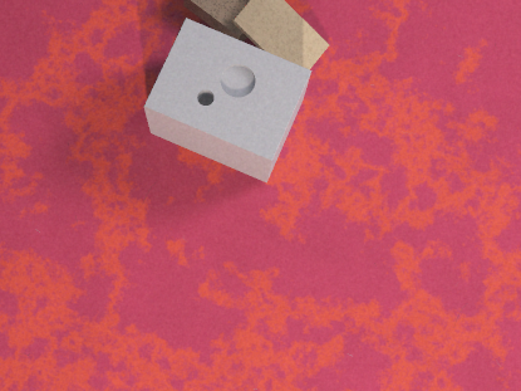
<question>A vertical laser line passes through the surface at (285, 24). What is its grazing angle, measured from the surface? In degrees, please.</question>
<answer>Roughly 69°</answer>
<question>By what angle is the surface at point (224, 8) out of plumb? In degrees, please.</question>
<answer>Roughly 90°</answer>
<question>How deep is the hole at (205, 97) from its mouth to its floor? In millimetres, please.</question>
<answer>Roughly 15 mm</answer>
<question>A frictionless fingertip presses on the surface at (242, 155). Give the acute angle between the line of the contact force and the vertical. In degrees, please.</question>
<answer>Roughly 89°</answer>
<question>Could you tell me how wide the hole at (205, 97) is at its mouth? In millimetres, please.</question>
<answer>Roughly 14 mm</answer>
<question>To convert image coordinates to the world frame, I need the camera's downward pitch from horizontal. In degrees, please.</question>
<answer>Roughly 77°</answer>
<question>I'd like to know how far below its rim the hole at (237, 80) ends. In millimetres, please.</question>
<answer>Roughly 4 mm</answer>
